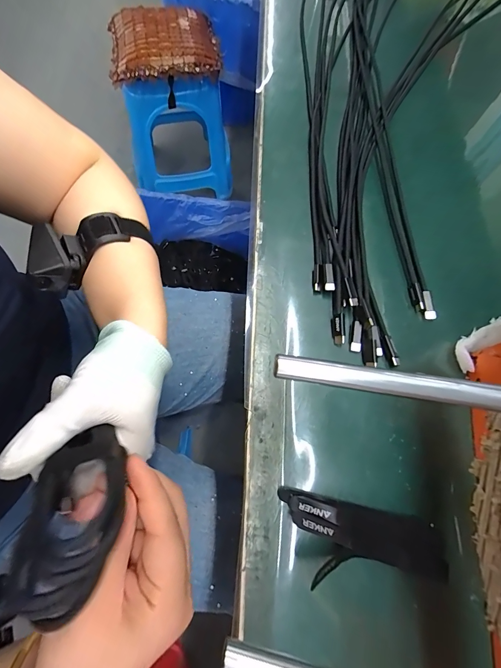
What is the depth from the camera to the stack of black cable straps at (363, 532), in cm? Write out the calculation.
Opposite edges: (278, 489), (446, 579)
True span across the line of sight ≈ 12.9 cm
Span in the image = √((446 − 278)² + (579 − 489)²) = 191 px
Focal length ≈ 310 px
Depth = focal length × true span ÷ span in the image = 310 × 12.9 ÷ 191 = 20.9 cm
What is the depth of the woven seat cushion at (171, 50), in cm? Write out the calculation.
Opposite edges: (111, 49), (220, 49)
True span across the line of sight ≈ 29.3 cm
Span in the image = 220 − 111 = 109 px
Depth = focal length × true span ÷ span in the image = 310 × 29.3 ÷ 109 = 83.3 cm
